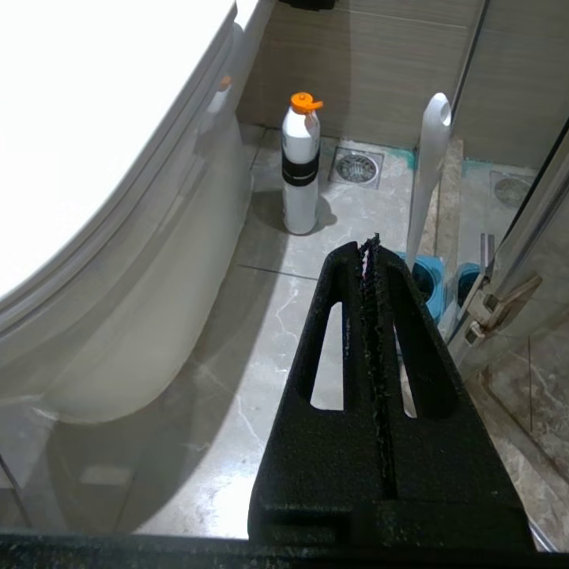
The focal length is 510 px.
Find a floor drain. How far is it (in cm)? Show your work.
Pixel: (357, 168)
Opposite edges: (336, 168), (378, 168)
Size in pixels = 378 - 336 = 42 px
Actual size: about 8.3 cm
Distance = focal length * actual size / size in pixels = 510 * 8.3 / 42 = 100.8 cm
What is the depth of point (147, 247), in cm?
46.8
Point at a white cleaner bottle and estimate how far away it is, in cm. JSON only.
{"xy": [300, 125], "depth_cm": 73.2}
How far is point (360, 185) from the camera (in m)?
0.98
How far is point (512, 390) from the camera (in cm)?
72.7
